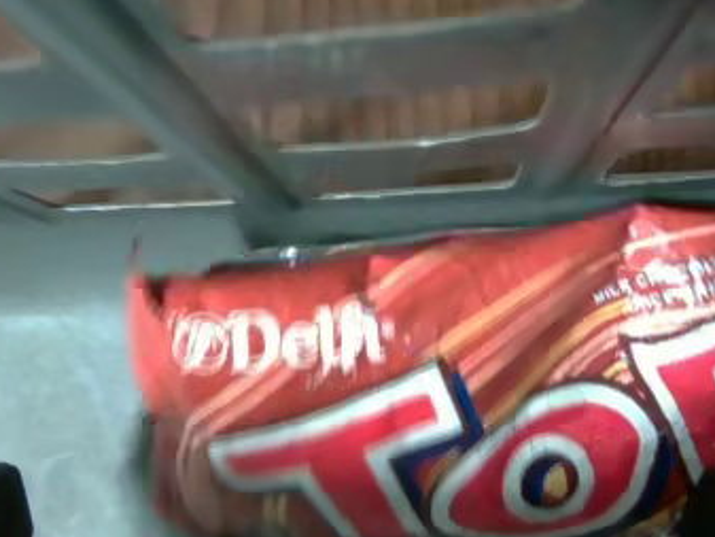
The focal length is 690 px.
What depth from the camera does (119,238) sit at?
0.410ft

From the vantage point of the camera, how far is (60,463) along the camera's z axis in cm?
12.5

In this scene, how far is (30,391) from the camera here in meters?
0.13

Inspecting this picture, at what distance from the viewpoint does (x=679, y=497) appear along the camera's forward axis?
0.321 feet

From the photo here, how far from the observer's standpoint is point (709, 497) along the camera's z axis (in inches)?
3.57

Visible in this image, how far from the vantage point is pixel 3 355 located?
0.415ft

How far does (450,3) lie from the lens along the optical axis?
0.440ft

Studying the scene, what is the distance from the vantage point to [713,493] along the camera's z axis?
9.0 cm

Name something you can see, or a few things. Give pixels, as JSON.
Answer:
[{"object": "grey basket", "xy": [306, 75]}, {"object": "red snack packet", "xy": [559, 402]}]
